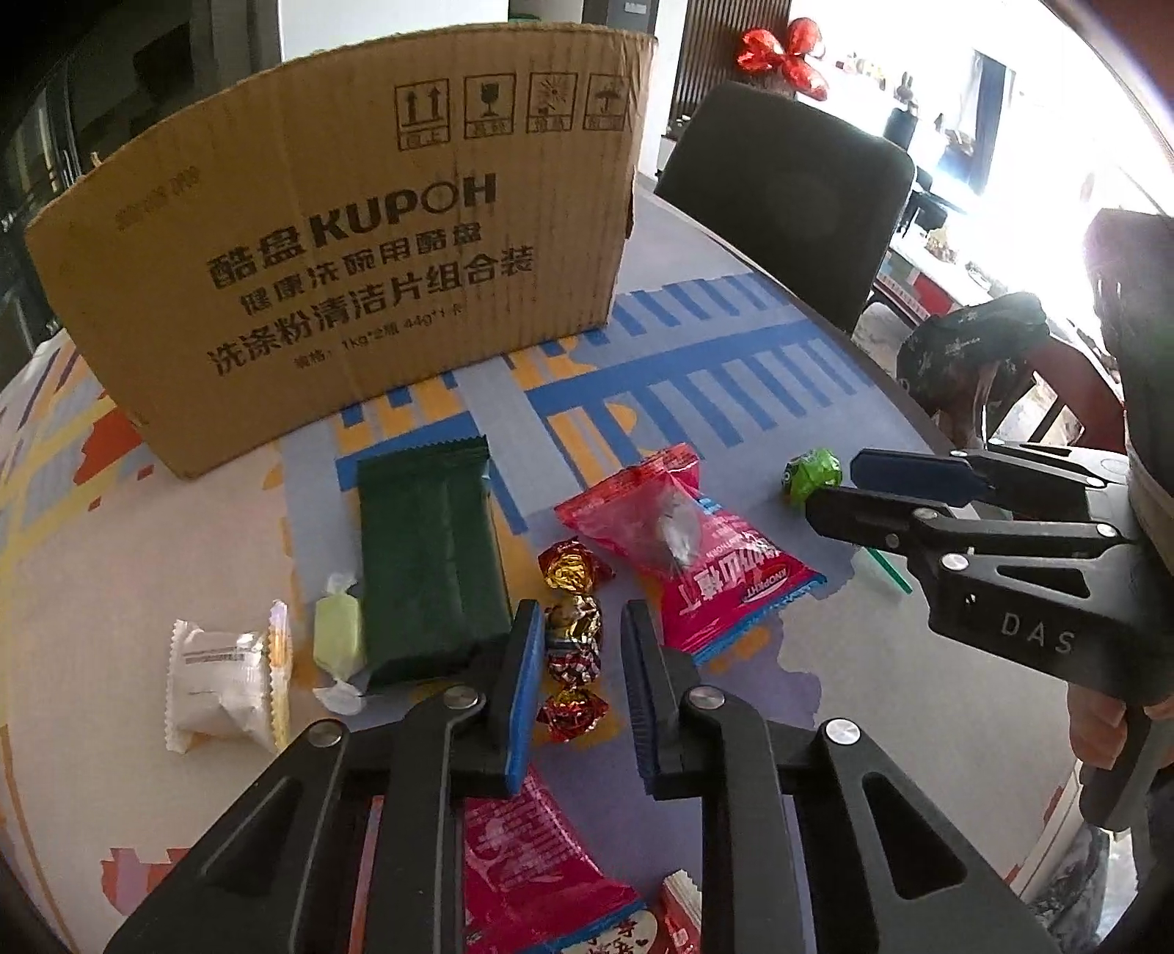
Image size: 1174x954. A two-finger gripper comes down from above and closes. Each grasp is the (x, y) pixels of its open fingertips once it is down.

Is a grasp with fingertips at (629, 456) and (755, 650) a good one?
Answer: Yes

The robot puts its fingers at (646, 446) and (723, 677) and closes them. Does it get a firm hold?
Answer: Yes

